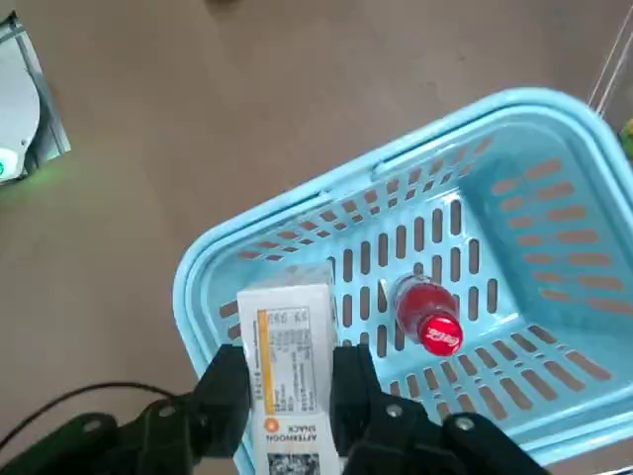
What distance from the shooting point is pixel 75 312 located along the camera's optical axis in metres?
0.501

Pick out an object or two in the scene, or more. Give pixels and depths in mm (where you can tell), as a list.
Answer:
- bottled Coca-Cola [427, 315]: 259 mm
- blue shopping basket [298, 228]: 317 mm
- flat white-and-orange box [288, 361]

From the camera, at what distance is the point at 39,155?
50.7cm

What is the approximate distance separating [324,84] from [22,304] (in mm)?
494

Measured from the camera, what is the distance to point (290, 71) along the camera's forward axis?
0.455 m

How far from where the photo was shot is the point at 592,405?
0.258m

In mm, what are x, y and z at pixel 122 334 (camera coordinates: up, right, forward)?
(-121, -255, 491)

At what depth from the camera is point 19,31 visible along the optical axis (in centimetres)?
51.1

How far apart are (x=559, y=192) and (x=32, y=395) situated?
65.9cm

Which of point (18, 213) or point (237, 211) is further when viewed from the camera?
point (18, 213)

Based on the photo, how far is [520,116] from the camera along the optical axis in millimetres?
252

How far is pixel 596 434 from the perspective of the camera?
0.794 feet

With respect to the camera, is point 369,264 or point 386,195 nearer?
point 386,195

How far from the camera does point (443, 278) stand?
426mm

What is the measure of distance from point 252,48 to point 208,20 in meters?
0.070

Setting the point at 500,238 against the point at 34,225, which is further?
the point at 34,225

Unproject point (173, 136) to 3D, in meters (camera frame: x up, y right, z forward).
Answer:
(0.132, -0.183, 0.478)

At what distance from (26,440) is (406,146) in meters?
0.616
